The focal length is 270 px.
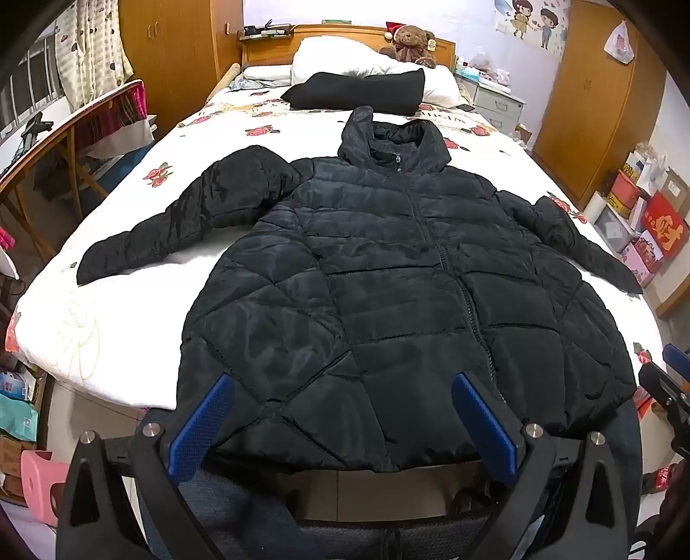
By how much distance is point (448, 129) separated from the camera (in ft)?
2.584

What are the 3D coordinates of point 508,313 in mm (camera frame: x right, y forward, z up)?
(154, 208, -16)

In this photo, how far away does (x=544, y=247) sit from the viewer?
1.042 feet

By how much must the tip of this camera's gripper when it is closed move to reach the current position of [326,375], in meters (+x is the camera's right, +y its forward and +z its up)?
(-0.009, 0.045, -0.020)

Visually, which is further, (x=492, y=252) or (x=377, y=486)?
(x=377, y=486)

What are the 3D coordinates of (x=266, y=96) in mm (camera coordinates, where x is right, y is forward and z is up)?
(-371, 1007, 991)

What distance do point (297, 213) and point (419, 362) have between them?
254 mm

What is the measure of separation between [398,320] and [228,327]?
131 millimetres

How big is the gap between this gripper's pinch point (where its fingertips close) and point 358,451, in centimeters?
6.2

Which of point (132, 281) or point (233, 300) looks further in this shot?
point (132, 281)

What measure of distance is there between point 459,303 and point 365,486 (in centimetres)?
51.6

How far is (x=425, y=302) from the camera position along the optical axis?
0.218 meters

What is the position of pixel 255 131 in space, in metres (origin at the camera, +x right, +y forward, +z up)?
(-0.266, 0.682, 0.514)

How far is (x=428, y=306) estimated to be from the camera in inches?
8.50

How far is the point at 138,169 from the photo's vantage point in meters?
0.575

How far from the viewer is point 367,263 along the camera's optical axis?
0.263 metres

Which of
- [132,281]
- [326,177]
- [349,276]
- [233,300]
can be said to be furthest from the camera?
[326,177]

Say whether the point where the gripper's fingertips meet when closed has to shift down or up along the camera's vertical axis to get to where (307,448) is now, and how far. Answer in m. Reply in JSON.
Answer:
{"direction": "down", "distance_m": 0.054}

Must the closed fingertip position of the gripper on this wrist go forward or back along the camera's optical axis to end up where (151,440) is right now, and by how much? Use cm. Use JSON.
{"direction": "back", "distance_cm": 7.4}

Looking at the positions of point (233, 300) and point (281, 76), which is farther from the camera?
point (281, 76)

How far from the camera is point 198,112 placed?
0.904m

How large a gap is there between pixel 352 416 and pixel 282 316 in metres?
0.092

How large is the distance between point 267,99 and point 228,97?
0.900 feet

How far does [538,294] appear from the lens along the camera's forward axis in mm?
235

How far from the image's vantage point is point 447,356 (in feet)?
0.602

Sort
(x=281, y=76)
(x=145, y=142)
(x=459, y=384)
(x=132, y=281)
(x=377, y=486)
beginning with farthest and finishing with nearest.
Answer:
(x=281, y=76)
(x=145, y=142)
(x=377, y=486)
(x=132, y=281)
(x=459, y=384)

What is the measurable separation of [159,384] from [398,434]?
20.1 cm
